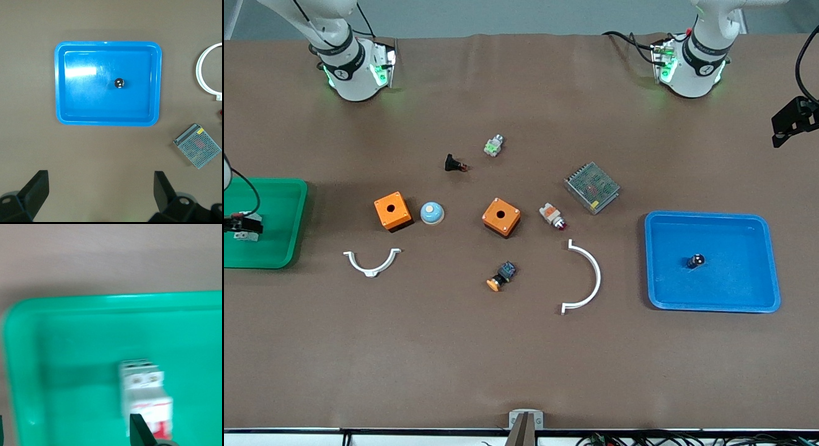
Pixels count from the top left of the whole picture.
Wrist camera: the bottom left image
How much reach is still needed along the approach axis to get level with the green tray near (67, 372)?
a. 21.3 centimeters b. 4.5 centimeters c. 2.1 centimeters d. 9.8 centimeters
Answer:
d. 9.8 centimeters
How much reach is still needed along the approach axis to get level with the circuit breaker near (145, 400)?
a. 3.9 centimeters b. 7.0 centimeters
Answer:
a. 3.9 centimeters
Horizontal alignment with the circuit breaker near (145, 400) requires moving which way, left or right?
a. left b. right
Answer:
b. right
